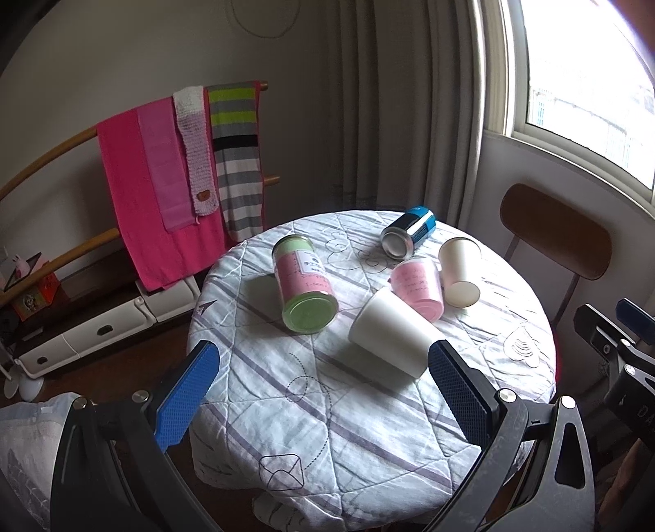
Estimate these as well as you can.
Input: Is this statement false or true: the pink cup at (418, 287) is not to the right of the green-lidded jar at (305, 285)?
Output: False.
Input: Wedging a spacer between the blue can at (409, 237) and the green-lidded jar at (305, 285), should it be placed just left or right of the blue can at (409, 237) in the image?
Output: Left.
